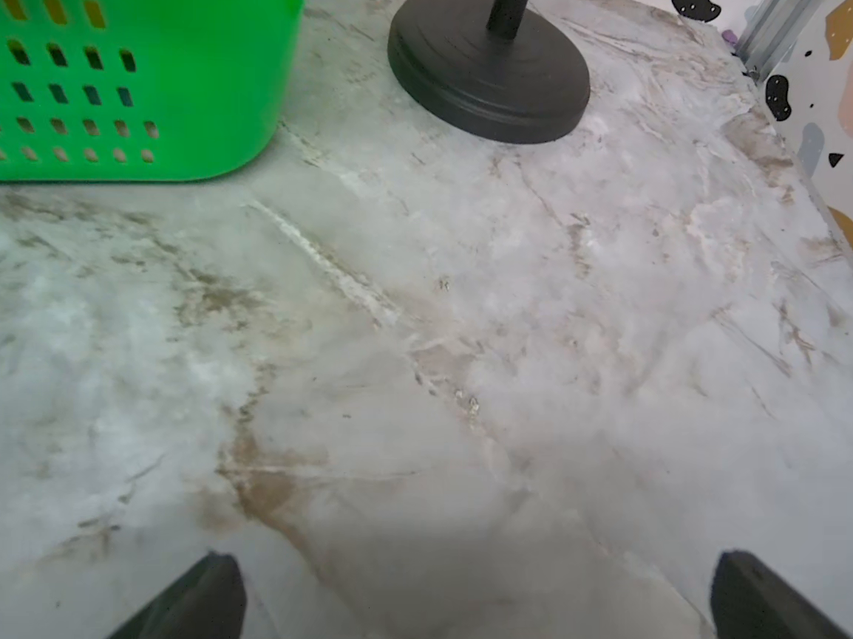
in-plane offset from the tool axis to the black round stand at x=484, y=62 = Left 0.1 cm / up 7.4 cm.
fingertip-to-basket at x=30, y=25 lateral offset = Left 10.4 cm.
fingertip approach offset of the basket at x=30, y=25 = 6.3 cm.
